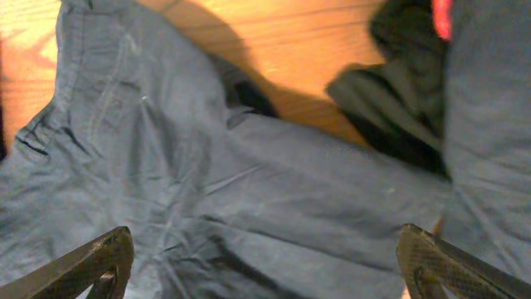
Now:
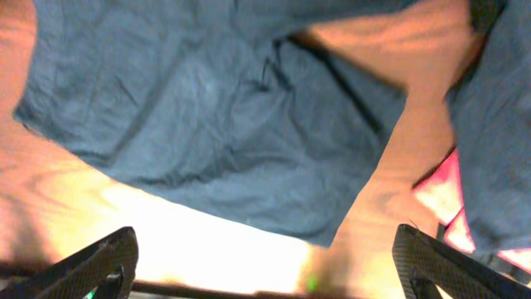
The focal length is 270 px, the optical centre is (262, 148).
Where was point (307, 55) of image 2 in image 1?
[250, 231]
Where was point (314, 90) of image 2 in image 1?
[263, 267]
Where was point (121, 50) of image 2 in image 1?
[83, 230]
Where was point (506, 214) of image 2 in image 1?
out of view
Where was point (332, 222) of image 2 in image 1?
out of view
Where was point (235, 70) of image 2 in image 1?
[182, 247]
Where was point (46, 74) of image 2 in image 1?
[24, 253]
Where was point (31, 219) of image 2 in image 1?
out of view
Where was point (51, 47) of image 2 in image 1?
[30, 229]
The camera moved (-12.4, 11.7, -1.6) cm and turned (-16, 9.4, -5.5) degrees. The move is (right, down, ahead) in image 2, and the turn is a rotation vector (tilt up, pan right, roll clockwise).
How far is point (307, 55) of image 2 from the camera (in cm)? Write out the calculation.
In image 1: (250, 231)
Lens distortion: small
With the camera's turn undone = (250, 231) rotated by (16, -9.4, 5.5) degrees = (202, 150)
Parallax in x = 202 - 307 = -105 px
Pixels from centre = 202 - 262 = -60 px
Depth = (focal length × move right - pixels from centre × move ahead) / parallax = (270 × (-12.4) - (-60) × (-1.6)) / (-105) = (-3348 - 96) / (-105) = -3444 / (-105) = 32.8 cm
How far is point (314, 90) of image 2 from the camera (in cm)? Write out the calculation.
In image 1: (263, 267)
Lens distortion: small
With the camera's turn undone = (263, 267) rotated by (16, -9.4, 5.5) degrees = (212, 184)
Parallax in x = 212 - 314 = -102 px
Pixels from centre = 212 - 262 = -50 px
Depth = (focal length × move right - pixels from centre × move ahead) / parallax = (270 × (-12.4) - (-50) × (-1.6)) / (-102) = (-3348 - 80) / (-102) = -3428 / (-102) = 33.6 cm
